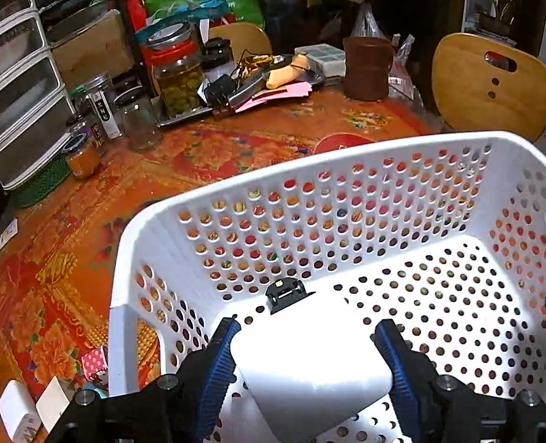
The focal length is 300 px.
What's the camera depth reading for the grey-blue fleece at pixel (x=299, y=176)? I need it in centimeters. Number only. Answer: not in frame
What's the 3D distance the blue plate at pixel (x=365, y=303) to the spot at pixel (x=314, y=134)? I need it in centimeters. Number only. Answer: not in this picture
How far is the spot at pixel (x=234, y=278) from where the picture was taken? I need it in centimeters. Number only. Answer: 22.7
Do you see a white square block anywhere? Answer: yes
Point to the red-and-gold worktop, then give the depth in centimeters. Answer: (x=229, y=157), 43.1 centimeters
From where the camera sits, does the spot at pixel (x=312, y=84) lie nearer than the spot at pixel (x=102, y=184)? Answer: no
